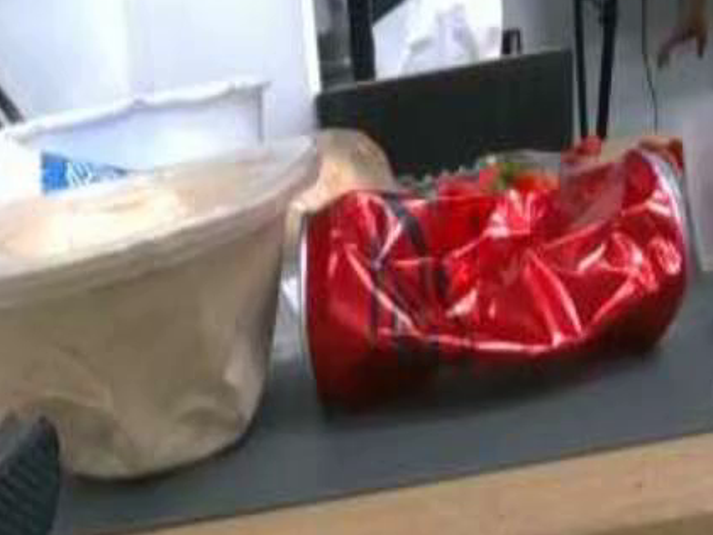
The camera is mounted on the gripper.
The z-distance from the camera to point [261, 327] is 27.2 cm.
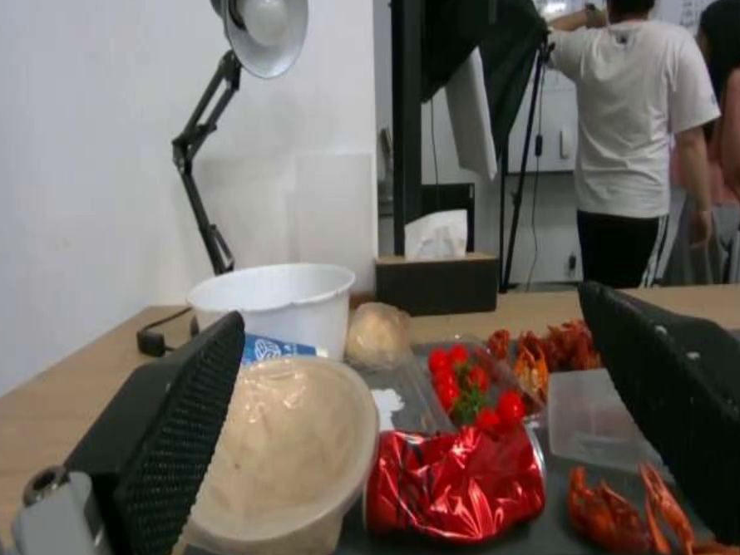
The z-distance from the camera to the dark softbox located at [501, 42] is 131.6 cm.
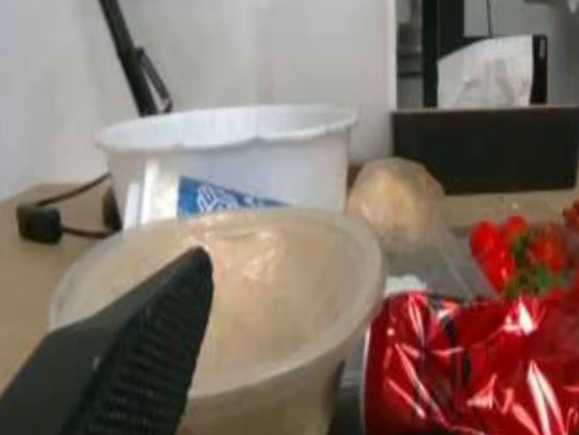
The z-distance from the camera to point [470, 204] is 69.6 cm.
